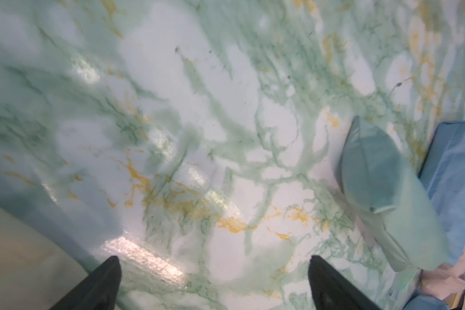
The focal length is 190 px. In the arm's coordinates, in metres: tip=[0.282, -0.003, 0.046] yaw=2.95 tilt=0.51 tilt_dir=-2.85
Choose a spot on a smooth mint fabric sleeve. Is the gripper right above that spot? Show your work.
Smooth mint fabric sleeve: at (385, 193)
Where the gripper would land: (186, 226)
Offset right in the image ≈ 0.135 m
Offset up in the image ≈ 0.014 m
Image right, in the arm's axes = (cos(yaw), sin(yaw)) = (cos(2.95), sin(2.95)) = (-0.982, 0.190)
Image up, in the arm's axes = (-sin(yaw), cos(yaw)) = (-0.190, -0.982)
Move = offset right × image right + offset up × image up = 0.135 × (-0.982, 0.190) + 0.014 × (-0.190, -0.982) = (-0.135, 0.012) m
Goal = tip + move = (0.282, -0.003) + (-0.135, 0.012) = (0.147, 0.009) m
Length of the move = √((-0.135)² + 0.012²) = 0.136 m
Lined up (within 0.02 m)? 0.136 ≥ 0.02, so no
